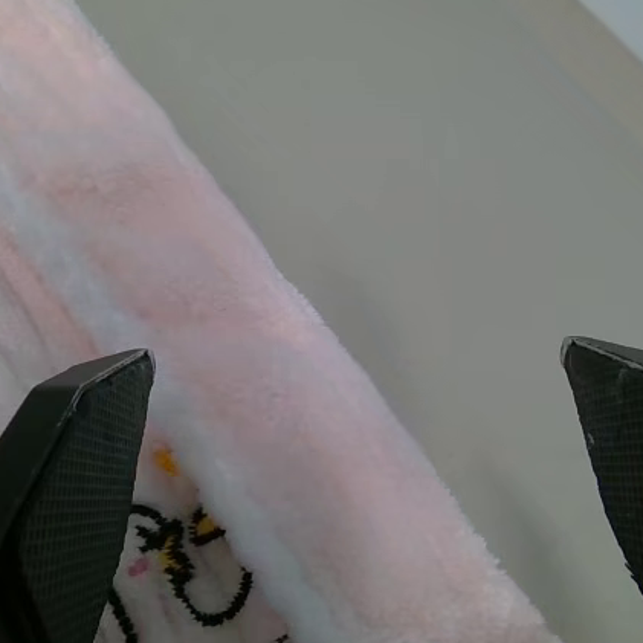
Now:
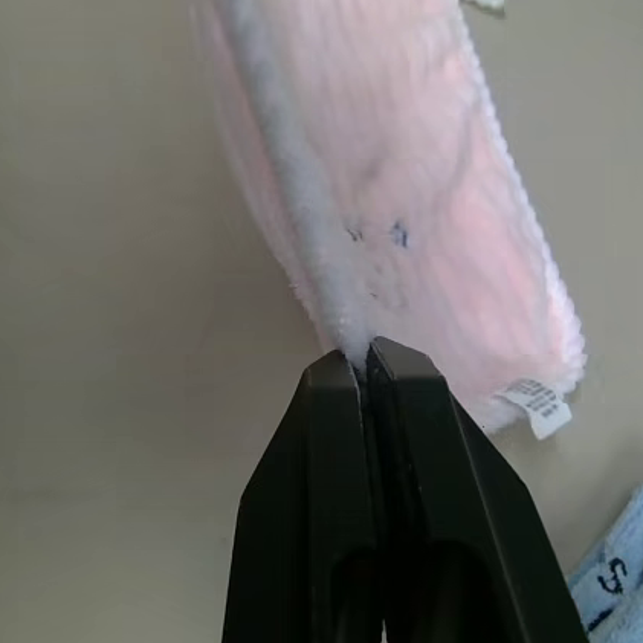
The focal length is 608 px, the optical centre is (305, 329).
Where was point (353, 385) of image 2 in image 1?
on the gripper
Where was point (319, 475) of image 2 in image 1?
on the gripper
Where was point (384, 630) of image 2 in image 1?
on the gripper
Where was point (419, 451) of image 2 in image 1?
on the gripper
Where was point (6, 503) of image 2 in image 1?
out of view
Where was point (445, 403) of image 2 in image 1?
on the gripper
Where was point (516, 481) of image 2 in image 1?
on the gripper
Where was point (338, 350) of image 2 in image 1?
on the gripper
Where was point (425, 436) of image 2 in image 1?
on the gripper
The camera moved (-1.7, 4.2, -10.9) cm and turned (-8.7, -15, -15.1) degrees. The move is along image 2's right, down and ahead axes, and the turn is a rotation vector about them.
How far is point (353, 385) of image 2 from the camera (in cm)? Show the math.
Match in image 1: it moves with the camera, so can't triangulate
Depth by eye: about 7.7 cm
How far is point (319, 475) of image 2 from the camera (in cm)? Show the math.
Match in image 1: it moves with the camera, so can't triangulate
Depth by eye: about 6.4 cm
